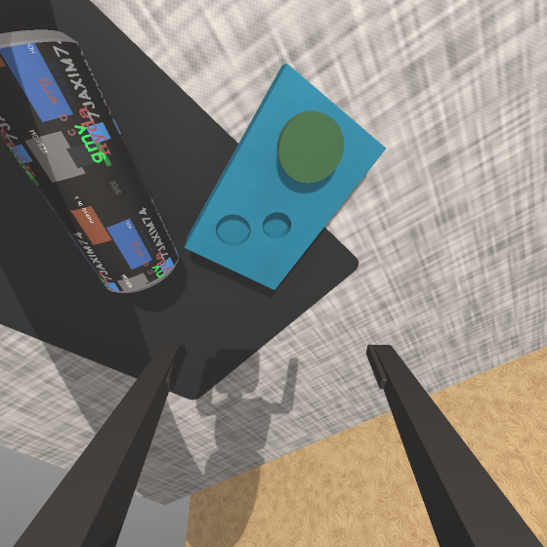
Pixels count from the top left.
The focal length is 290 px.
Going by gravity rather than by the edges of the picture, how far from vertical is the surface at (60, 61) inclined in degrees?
33

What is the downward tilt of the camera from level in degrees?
56

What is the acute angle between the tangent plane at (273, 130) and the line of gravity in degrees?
90

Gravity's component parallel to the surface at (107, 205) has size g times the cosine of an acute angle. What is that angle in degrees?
62

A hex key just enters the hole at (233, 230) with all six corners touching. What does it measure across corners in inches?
1

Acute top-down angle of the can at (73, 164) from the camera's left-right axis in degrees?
78

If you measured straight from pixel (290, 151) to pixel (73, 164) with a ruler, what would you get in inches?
5

